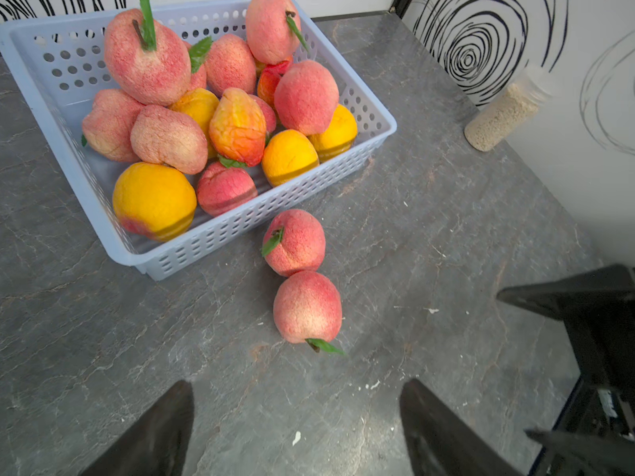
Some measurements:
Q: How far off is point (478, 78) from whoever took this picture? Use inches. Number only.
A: 25.1
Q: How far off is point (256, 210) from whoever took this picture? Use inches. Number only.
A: 10.6
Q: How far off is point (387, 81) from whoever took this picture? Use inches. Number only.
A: 20.9
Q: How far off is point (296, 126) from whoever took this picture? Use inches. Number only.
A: 12.2
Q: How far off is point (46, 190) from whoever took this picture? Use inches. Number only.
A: 10.0
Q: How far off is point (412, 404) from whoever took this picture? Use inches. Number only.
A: 3.5
